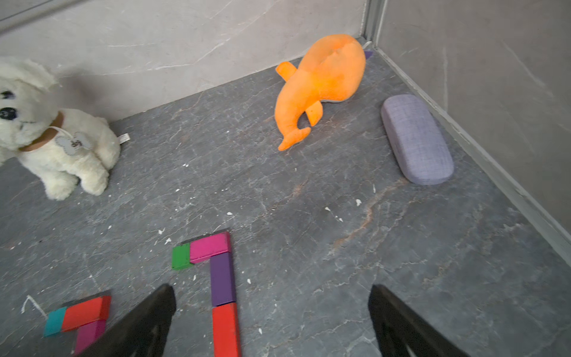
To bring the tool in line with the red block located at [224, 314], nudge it left.
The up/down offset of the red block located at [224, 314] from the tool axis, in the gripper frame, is 171 millimetres down.
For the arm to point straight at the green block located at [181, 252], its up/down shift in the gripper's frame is 141 millimetres down.
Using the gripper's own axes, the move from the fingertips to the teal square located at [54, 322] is 324 millimetres left, 219 millimetres down and 108 millimetres forward.
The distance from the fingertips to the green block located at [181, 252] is 259 millimetres.
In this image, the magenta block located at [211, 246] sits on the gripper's left.
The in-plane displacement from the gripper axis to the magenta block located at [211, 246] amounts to 98 millimetres left and 131 millimetres down.
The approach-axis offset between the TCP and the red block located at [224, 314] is 94 millimetres.
